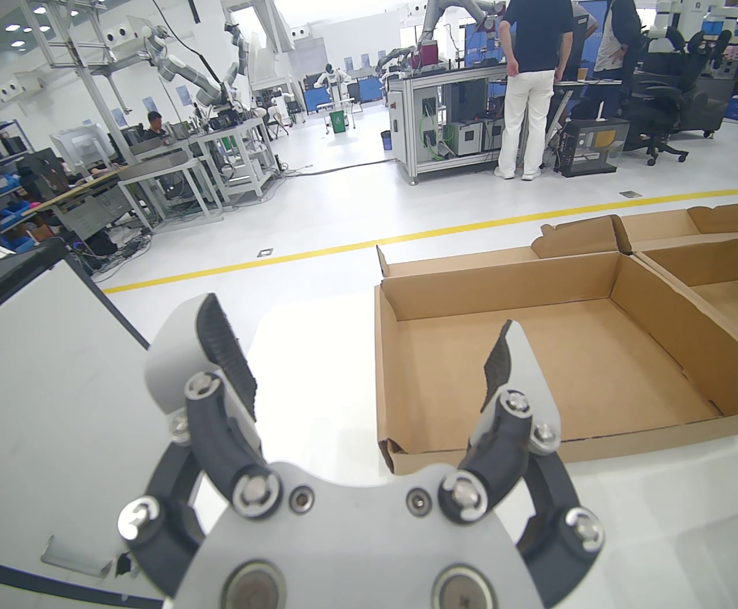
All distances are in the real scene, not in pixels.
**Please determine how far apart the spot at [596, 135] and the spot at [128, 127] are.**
5.4 meters

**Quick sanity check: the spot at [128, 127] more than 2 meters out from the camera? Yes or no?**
yes

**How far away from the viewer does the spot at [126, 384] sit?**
0.5 meters

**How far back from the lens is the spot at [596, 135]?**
2.3 meters

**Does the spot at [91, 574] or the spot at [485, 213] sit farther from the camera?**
the spot at [485, 213]

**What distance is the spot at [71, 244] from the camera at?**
2.6 meters

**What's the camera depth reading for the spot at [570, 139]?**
2.4 meters

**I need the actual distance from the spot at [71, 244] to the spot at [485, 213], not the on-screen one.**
4.0 meters

